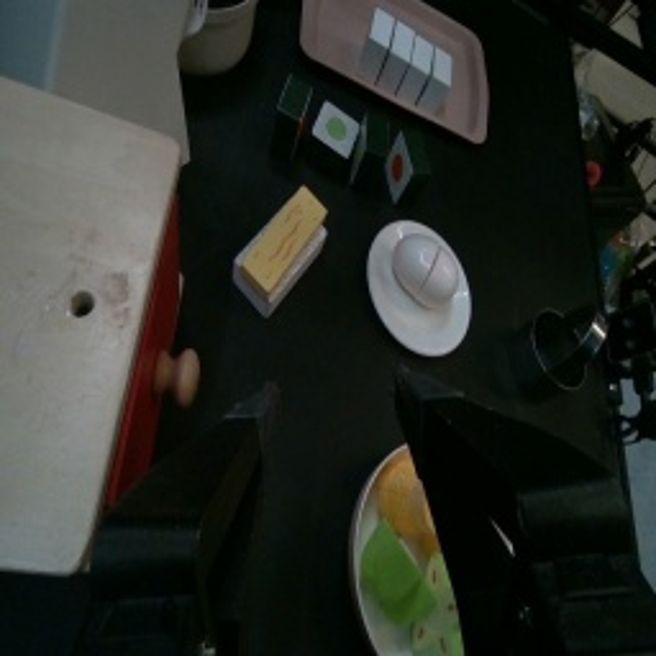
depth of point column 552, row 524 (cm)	4.9
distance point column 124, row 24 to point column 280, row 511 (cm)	26.9
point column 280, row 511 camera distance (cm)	30.6
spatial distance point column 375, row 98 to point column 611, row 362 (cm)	35.4
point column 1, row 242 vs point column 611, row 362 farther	point column 611, row 362
